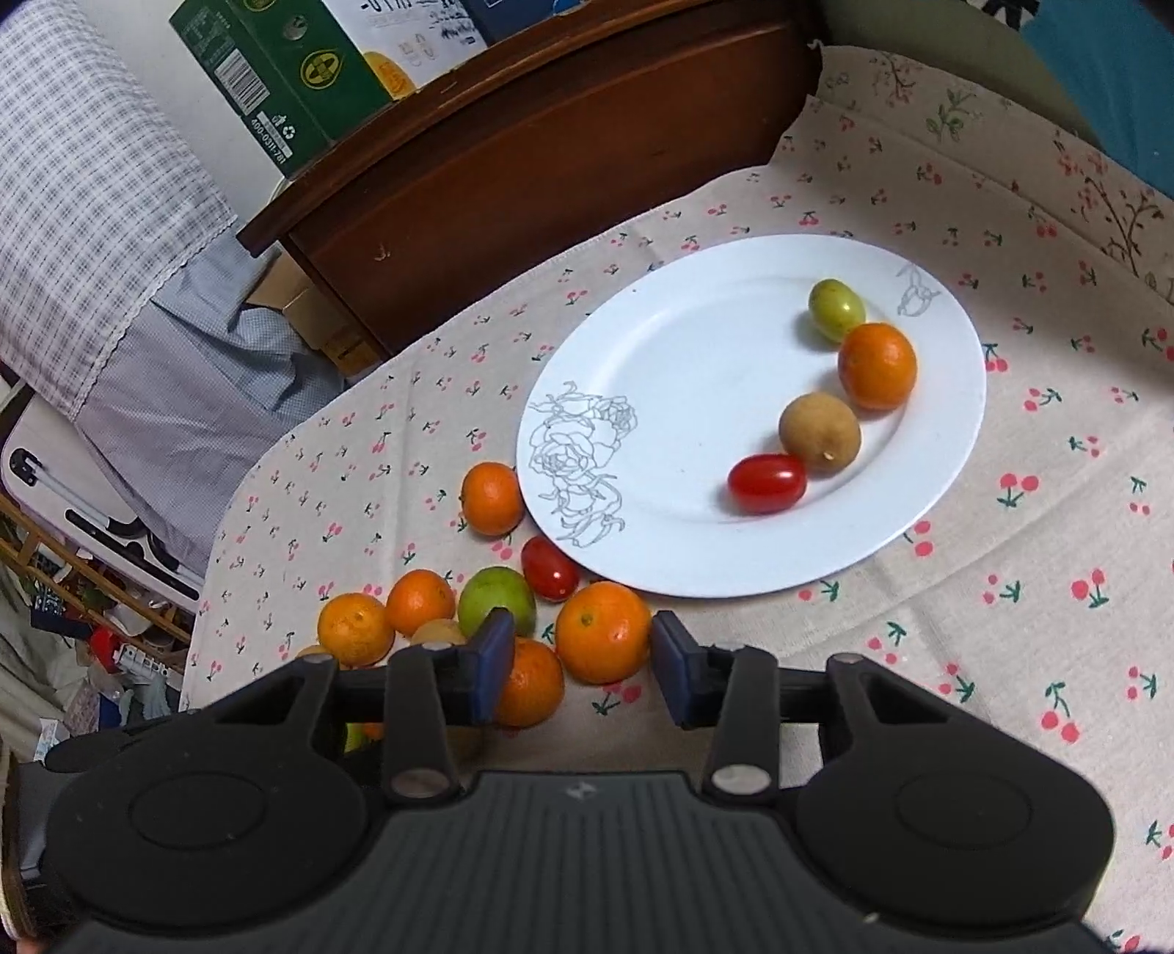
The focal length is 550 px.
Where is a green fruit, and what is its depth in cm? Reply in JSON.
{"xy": [837, 309], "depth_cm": 19.4}
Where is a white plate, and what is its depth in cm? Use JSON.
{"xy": [661, 353], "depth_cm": 25.6}
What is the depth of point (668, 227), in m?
0.33
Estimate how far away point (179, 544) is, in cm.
65.0
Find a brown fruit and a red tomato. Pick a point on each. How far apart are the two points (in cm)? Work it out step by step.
Brown fruit: pixel (819, 431), depth ≈ 16.2 cm
Red tomato: pixel (767, 483), depth ≈ 16.9 cm
Difference in the image plane ≈ 2.3 cm
Depth difference = 16.9 - 16.2 = 0.7 cm
Total distance = √(difference in the image plane² + depth difference²) = √(2.3² + 0.7²) = 2.4 cm
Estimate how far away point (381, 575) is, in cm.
26.2
